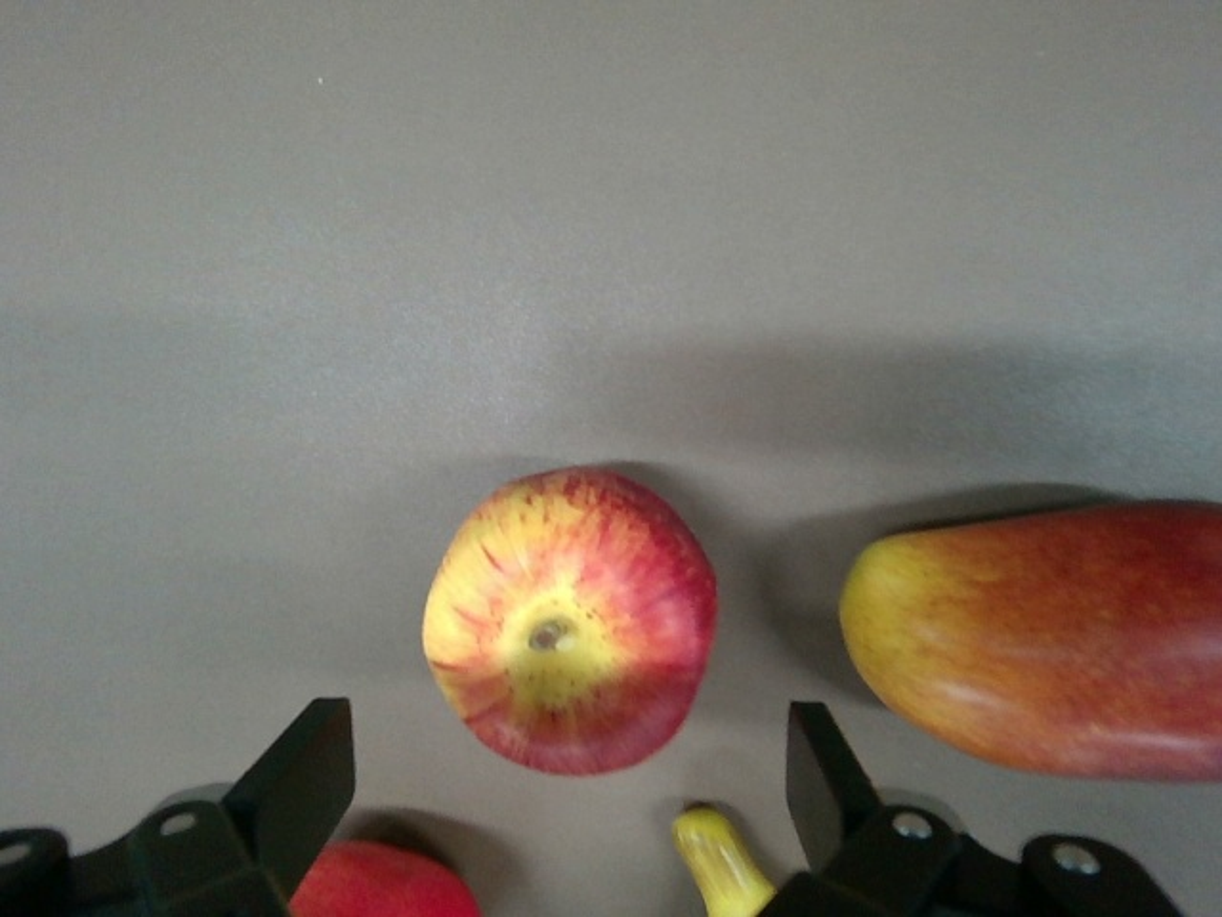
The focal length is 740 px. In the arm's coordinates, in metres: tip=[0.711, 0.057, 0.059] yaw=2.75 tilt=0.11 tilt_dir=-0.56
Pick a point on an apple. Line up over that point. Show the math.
Apple: pixel (568, 621)
Spot straight below the gripper: (571, 745)
Offset right in the image ≈ 0.000 m
Offset up in the image ≈ 0.027 m
Image right, in the arm's axes = (cos(yaw), sin(yaw)) = (cos(2.75), sin(2.75)) = (-0.924, 0.382)
Image up, in the arm's axes = (-sin(yaw), cos(yaw)) = (-0.382, -0.924)
Move = offset right * image right + offset up * image up = 0.000 * (-0.924, 0.382) + 0.027 * (-0.382, -0.924) = (-0.010, -0.025) m
Target = tip + move = (0.711, 0.057) + (-0.010, -0.025) = (0.701, 0.032) m
Length of the move = sqrt((-0.010)^2 + (-0.025)^2) = 0.027 m
Lined up before moving (within 0.02 m)? 0.027 >= 0.02, so no
